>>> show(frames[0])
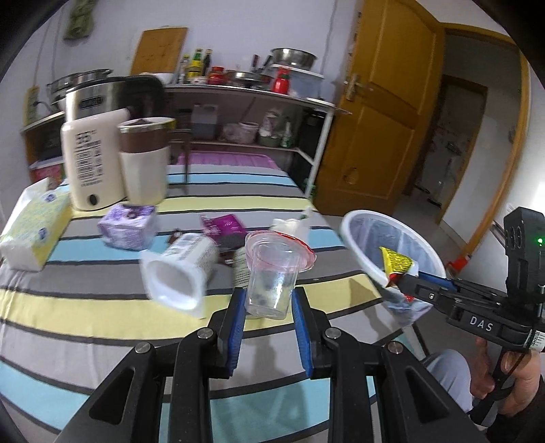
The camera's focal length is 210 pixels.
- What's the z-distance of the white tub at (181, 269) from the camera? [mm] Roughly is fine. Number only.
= 159
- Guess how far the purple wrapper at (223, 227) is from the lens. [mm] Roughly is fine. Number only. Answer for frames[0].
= 239
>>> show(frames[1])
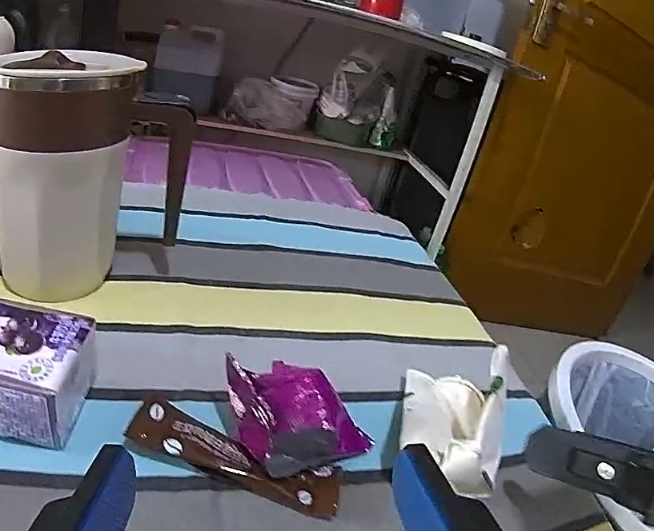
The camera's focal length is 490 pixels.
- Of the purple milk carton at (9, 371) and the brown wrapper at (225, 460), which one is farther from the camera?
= brown wrapper
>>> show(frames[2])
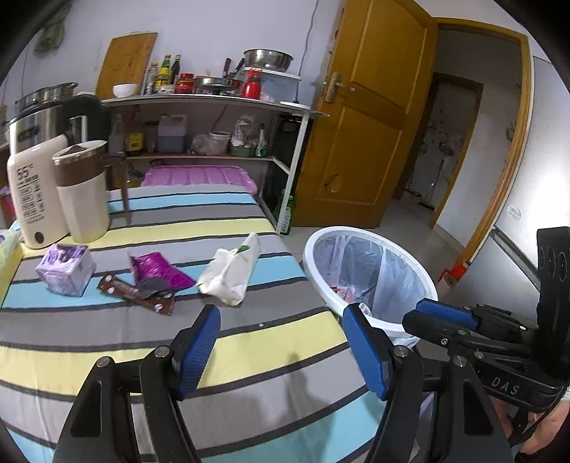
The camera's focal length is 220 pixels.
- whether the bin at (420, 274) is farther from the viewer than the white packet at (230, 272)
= yes
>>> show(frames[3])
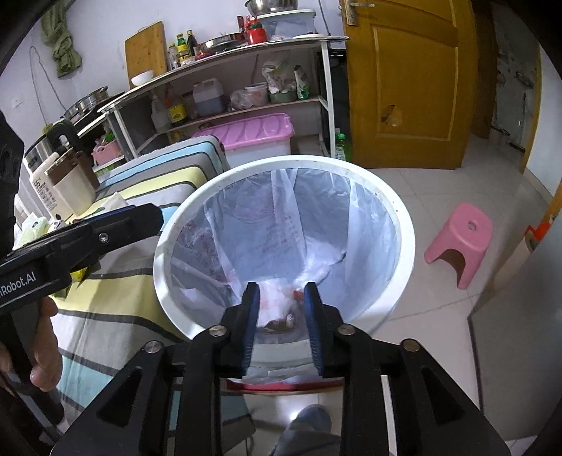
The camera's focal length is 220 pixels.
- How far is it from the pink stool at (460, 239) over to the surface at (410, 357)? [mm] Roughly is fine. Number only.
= 709
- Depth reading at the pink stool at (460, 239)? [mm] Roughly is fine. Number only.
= 517
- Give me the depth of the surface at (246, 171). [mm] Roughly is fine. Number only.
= 273
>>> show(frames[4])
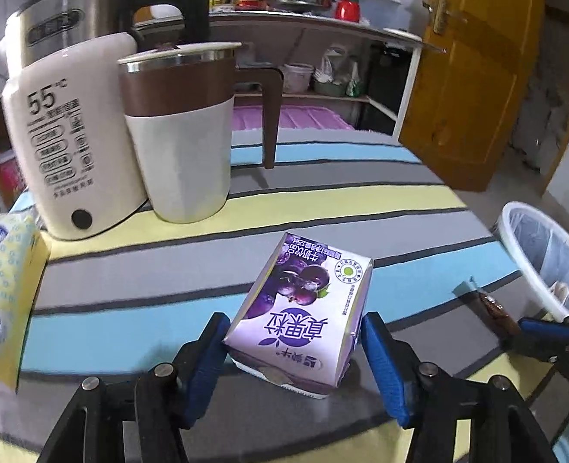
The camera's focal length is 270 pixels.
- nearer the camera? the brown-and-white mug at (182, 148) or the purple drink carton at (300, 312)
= purple drink carton
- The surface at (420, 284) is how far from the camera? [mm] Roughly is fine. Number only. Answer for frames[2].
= 346
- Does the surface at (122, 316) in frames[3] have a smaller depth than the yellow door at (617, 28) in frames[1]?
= yes
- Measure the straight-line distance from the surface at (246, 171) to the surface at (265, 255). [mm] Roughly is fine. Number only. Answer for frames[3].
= 128
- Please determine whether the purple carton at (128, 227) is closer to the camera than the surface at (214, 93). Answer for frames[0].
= yes
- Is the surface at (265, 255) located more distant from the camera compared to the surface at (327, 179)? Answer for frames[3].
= yes
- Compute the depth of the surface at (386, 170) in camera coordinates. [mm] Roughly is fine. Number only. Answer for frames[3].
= 1114
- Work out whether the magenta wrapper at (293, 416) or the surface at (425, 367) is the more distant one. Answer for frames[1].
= surface at (425, 367)
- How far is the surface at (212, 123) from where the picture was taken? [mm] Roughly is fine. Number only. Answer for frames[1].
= 1133
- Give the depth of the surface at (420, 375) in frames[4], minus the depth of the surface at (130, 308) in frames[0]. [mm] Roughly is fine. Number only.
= -99
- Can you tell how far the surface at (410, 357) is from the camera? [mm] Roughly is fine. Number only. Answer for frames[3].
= 58
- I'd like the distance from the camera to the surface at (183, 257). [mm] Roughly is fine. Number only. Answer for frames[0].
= 169
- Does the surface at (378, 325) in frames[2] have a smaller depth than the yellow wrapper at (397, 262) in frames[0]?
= no
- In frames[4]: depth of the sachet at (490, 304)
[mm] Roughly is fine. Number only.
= 151
